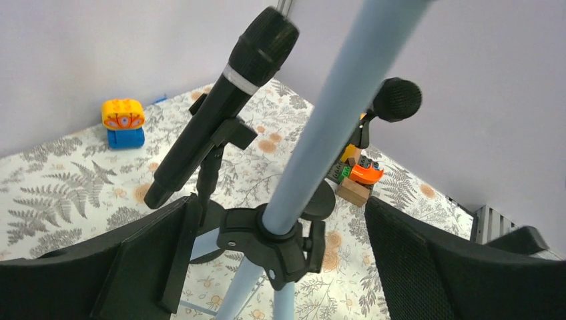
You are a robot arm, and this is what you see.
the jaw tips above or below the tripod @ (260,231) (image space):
above
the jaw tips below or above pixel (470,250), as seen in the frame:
above
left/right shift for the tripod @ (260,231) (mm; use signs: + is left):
+12
